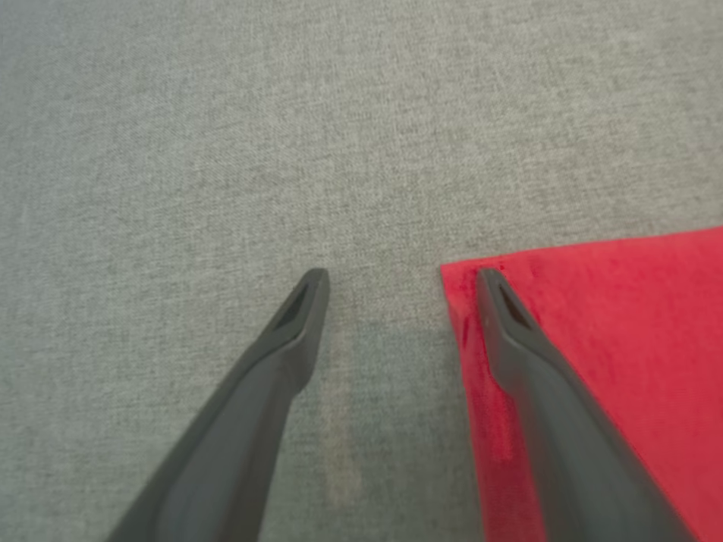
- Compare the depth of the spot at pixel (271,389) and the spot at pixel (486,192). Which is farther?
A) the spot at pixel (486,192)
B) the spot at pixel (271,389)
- A) the spot at pixel (486,192)
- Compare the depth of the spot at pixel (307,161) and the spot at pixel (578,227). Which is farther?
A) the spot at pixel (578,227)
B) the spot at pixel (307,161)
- B) the spot at pixel (307,161)
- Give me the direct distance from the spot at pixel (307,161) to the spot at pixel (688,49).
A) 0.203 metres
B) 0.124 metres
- B) 0.124 metres
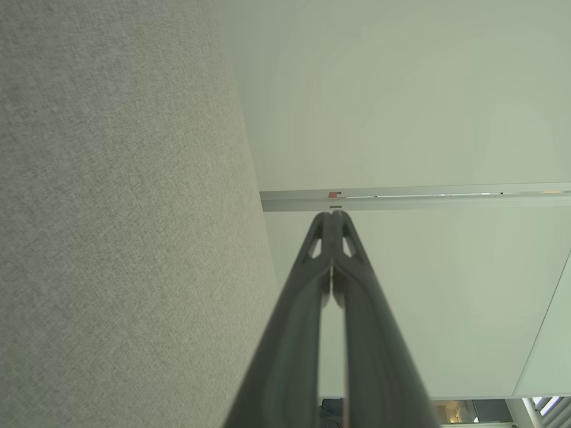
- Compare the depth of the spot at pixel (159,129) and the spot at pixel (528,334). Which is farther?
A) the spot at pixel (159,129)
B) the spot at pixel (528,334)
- B) the spot at pixel (528,334)
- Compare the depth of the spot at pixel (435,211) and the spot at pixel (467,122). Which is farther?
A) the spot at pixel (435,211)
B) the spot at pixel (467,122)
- A) the spot at pixel (435,211)
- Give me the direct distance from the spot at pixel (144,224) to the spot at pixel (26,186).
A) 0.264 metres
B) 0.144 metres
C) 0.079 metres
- C) 0.079 metres
